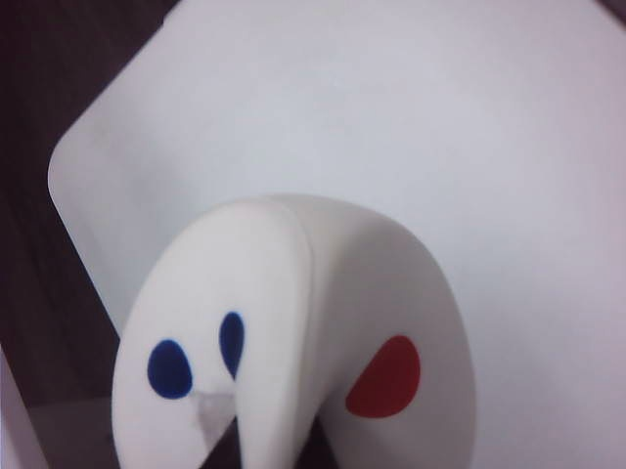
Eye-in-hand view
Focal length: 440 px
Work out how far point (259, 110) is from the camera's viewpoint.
I'd estimate 37.9 cm.
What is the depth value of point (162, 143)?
41.0 cm.
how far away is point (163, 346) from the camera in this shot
Maybe 11.8 cm.
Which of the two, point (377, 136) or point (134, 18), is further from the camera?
Point (134, 18) is deeper.
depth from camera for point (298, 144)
Roughly 36.2 cm.
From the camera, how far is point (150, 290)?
Around 12.8 cm.
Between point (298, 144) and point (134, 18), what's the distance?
Roughly 132.7 cm in a straight line.
